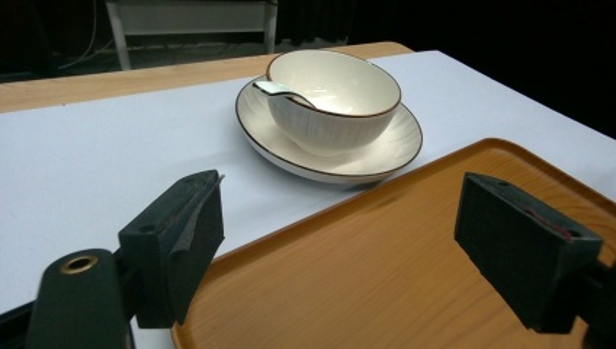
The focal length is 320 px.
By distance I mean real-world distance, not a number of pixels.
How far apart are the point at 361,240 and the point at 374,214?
0.032 metres

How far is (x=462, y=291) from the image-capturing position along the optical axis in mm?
218

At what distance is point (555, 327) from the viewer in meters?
0.067

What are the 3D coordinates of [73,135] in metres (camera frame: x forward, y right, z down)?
(0.284, -0.213, -0.035)

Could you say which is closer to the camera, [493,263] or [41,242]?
[493,263]

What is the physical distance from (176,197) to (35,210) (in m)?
0.218

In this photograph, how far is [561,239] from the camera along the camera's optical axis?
0.063 metres

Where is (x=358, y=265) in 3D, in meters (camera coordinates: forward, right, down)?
(0.223, 0.035, 0.064)

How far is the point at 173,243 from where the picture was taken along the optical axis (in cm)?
6.8

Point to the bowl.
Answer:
(334, 98)

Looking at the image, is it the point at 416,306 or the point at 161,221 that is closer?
the point at 161,221

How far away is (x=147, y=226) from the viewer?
0.064 meters

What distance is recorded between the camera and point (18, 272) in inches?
7.37

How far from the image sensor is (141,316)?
66 millimetres

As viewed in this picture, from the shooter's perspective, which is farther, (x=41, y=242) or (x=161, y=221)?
(x=41, y=242)

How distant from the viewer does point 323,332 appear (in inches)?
7.28

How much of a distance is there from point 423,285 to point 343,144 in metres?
0.129

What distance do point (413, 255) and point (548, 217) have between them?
0.176 meters
